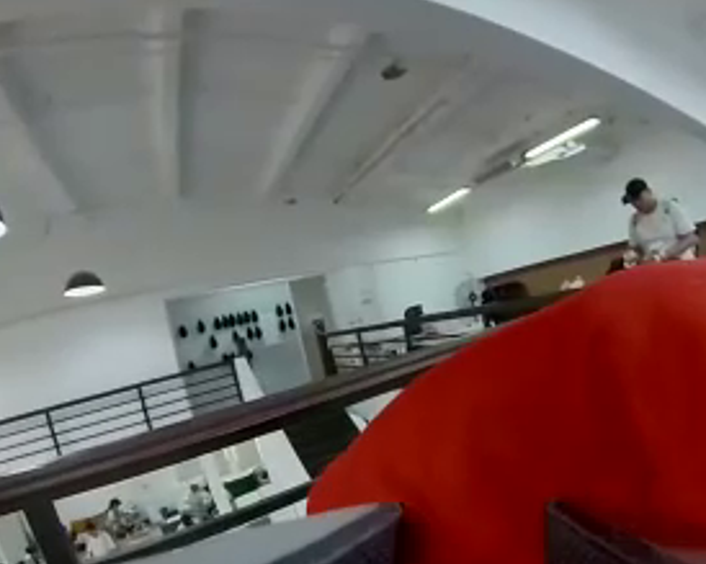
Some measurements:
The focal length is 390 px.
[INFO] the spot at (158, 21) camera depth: 294cm
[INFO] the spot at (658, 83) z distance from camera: 202cm
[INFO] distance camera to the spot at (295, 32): 344cm
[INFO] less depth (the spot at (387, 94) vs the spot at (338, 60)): the spot at (338, 60)
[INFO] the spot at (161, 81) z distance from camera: 370cm
